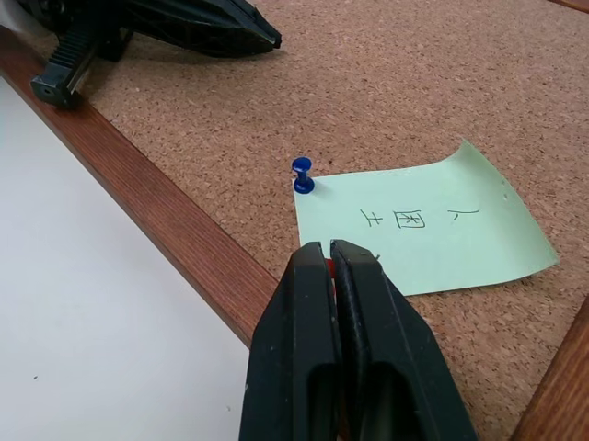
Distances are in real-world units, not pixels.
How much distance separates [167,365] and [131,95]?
0.12m

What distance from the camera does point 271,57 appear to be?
7.19 inches

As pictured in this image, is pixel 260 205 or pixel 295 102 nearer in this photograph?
pixel 260 205

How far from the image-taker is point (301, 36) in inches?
7.69

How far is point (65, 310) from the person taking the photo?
120 mm

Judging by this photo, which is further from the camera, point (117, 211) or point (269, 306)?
point (117, 211)

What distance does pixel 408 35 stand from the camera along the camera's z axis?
0.20 metres

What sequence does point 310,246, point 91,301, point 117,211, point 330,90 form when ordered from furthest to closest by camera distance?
point 330,90, point 117,211, point 91,301, point 310,246

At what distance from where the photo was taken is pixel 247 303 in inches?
4.14

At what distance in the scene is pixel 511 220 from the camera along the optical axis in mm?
121

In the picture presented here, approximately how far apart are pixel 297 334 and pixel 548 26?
246mm

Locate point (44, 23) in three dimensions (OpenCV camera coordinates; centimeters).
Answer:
(-10.7, -8.7, 15.7)

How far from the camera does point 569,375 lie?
0.10m

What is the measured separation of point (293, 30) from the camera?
0.653ft

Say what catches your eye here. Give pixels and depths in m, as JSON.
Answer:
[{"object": "green note", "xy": [425, 231], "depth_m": 0.121}]

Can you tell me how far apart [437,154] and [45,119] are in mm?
168

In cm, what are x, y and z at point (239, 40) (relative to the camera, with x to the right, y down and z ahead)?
(-2.4, -8.7, 17.3)
